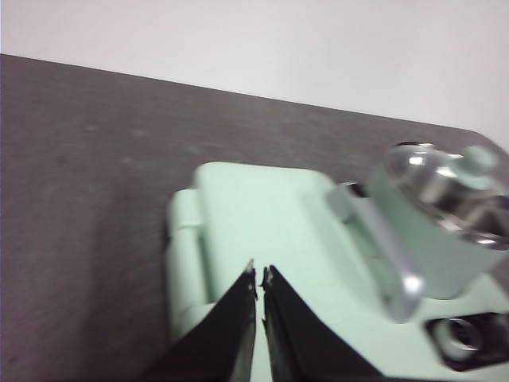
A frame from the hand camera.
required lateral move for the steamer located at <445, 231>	right
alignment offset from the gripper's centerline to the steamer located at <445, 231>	right: 165 mm, down: 77 mm
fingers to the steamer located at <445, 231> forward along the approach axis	188 mm
